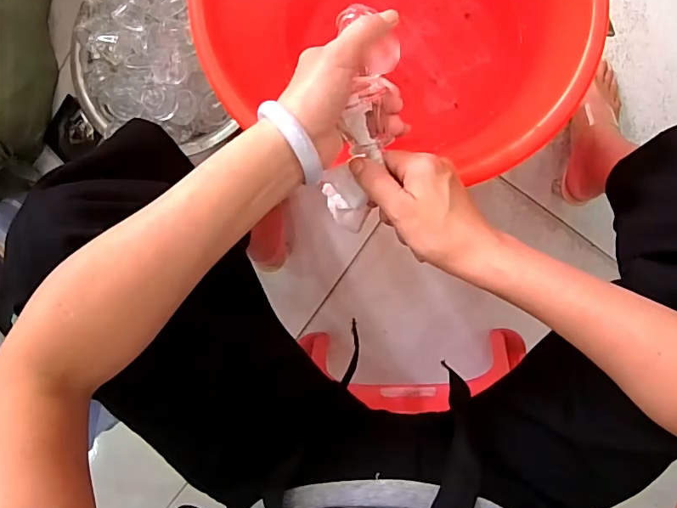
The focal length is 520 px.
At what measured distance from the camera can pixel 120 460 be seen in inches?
36.16

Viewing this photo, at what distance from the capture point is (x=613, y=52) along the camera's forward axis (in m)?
0.648

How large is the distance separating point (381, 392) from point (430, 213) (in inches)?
13.35

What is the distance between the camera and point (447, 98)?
66.7cm

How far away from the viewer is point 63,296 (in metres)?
0.266

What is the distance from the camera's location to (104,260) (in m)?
0.276

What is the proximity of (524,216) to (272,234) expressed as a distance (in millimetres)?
357

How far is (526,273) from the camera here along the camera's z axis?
12.01 inches

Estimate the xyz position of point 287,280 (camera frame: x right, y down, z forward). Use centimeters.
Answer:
(-7.3, 3.9, 75.4)

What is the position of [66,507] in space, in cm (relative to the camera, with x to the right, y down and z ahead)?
(-13.8, 13.9, 22.2)

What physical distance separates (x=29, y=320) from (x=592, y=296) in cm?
32.9

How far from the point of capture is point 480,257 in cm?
31.5

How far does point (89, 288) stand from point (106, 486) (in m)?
0.885

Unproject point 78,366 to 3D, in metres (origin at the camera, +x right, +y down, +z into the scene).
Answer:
(-0.146, 0.069, 0.268)

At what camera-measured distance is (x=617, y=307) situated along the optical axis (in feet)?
0.920

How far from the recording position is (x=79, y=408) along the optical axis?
276 mm
